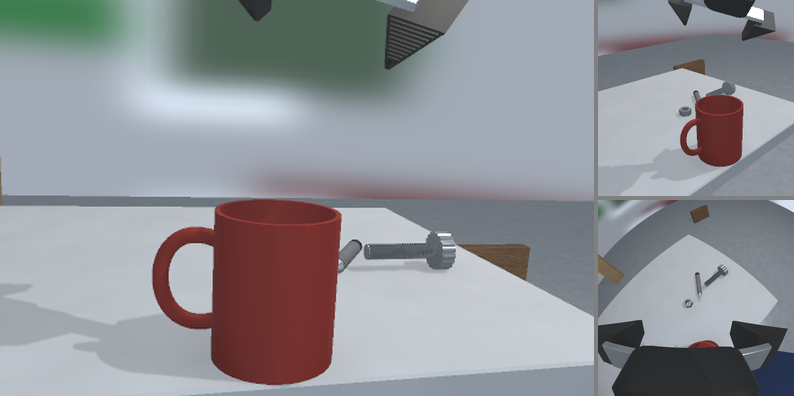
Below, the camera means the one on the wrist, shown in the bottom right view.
Estimate how far the bolt @ (721, 271) lies from the nut @ (687, 301) in the physical scene.
a) 67 millimeters
b) 146 millimeters
c) 322 millimeters
d) 706 millimeters
b) 146 millimeters
If I'm looking through this camera, how far away is the nut @ (687, 301)?
a) 497 millimeters
b) 334 millimeters
b) 334 millimeters
What is the direct line distance between the point at (728, 254) and the point at (668, 228)?
a) 4704 millimeters
b) 1614 millimeters
c) 946 millimeters
d) 2756 millimeters
b) 1614 millimeters
In this photo, does the marker @ (698, 285) lie less than 160 millimeters from the point the shot was taken from?
a) Yes
b) No
b) No
